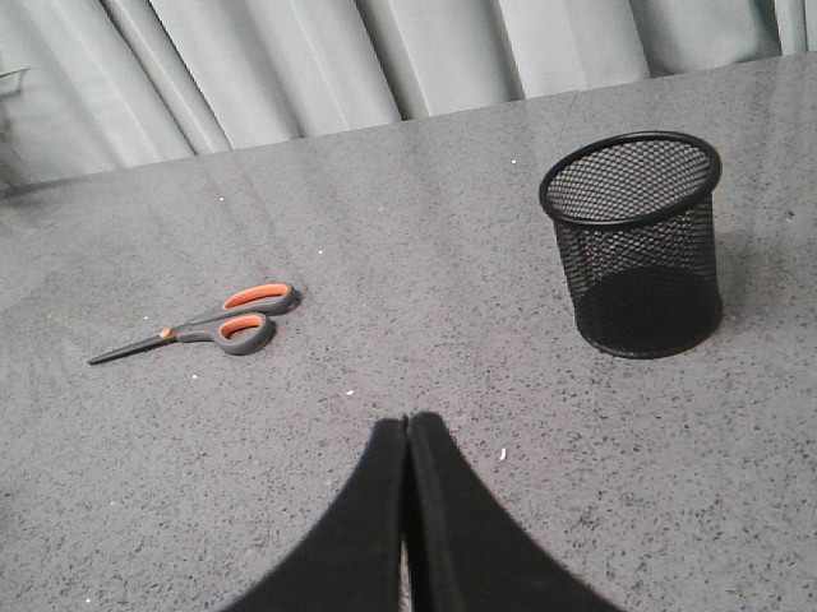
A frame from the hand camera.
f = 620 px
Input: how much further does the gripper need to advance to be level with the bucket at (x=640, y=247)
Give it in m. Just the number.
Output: 0.190
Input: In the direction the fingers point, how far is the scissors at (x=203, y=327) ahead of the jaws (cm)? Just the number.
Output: 38.5
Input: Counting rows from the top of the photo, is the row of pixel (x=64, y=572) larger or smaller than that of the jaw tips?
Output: larger
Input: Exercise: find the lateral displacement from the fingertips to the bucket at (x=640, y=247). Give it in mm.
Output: 111 right
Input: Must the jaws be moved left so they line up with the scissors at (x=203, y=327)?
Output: yes
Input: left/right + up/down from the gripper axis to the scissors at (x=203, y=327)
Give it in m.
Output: 0.171 left, 0.141 down
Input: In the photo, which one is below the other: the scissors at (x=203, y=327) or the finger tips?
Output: the finger tips
